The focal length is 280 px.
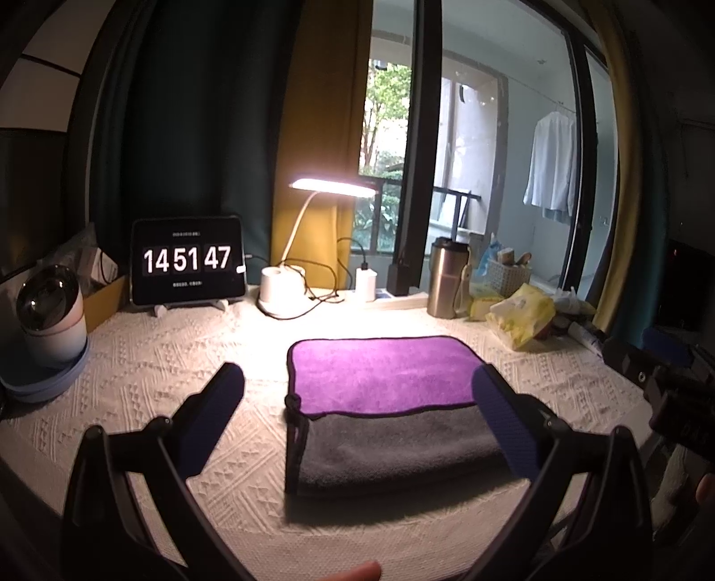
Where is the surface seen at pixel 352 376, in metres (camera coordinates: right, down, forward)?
(-0.004, 0.116, 0.352)

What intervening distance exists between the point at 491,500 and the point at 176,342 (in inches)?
18.10

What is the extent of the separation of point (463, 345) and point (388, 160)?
2.13 metres

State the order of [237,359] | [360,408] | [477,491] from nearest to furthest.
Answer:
[477,491] < [360,408] < [237,359]

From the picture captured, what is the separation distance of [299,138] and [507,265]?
56.3 centimetres

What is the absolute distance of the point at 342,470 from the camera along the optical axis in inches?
7.45

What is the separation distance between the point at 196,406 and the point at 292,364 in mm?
296

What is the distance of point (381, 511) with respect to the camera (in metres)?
0.17

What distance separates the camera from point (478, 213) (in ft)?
7.63

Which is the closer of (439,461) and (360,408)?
(439,461)

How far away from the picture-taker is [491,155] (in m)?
2.07

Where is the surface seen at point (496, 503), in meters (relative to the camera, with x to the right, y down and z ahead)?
(0.130, 0.198, 0.168)

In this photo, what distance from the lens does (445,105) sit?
7.654 ft

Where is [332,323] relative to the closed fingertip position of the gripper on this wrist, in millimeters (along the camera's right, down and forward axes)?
(-43, 30, 371)

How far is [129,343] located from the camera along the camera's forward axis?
1.050ft

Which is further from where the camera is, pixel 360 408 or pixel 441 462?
pixel 360 408

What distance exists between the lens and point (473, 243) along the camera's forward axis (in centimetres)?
228.5

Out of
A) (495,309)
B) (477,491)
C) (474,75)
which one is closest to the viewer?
(477,491)

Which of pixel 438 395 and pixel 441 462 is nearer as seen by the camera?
pixel 441 462

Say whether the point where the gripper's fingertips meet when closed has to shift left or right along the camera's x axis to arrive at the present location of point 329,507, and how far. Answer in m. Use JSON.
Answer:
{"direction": "left", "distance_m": 0.021}

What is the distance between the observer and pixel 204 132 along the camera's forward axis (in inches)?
17.50

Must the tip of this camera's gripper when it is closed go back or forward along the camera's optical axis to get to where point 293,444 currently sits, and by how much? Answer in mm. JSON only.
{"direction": "forward", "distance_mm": 94}

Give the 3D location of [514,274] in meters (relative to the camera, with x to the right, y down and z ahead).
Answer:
(0.395, -0.035, 0.600)

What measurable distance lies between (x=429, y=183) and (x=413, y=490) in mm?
706

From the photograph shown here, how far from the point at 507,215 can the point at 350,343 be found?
239.0cm

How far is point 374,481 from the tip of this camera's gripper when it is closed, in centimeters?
13.5

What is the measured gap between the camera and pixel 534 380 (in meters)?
0.35
